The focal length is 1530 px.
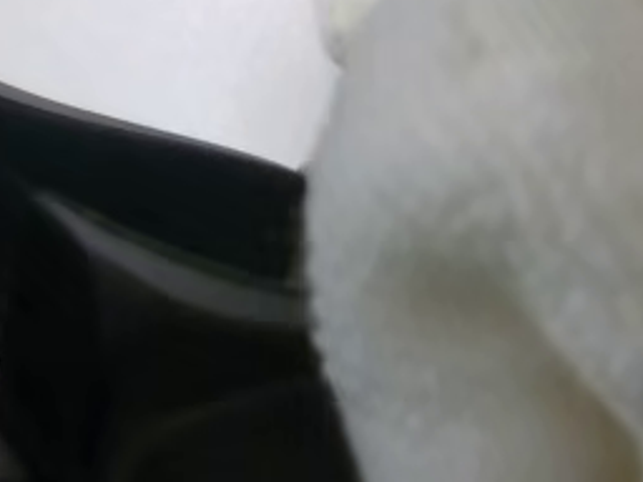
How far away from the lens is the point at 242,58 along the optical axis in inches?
9.46

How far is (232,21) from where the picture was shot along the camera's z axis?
241 millimetres

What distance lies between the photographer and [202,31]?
0.25 metres

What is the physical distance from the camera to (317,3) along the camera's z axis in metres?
0.22

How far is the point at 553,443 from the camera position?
0.10m

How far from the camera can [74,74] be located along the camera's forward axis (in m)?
0.29
